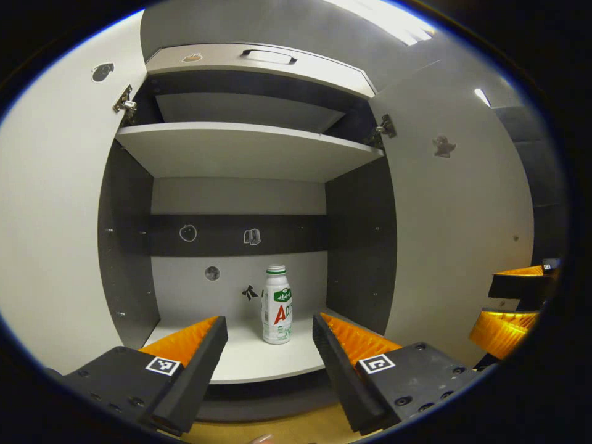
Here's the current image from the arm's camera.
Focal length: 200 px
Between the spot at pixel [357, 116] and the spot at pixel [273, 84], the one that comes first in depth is the spot at pixel [273, 84].
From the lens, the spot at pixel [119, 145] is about 21 cm away.
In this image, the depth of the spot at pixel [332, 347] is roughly 10 cm.
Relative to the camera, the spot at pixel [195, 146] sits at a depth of 29 cm.
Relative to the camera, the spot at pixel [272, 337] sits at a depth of 36 cm.
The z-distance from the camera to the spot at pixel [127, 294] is 23 cm.
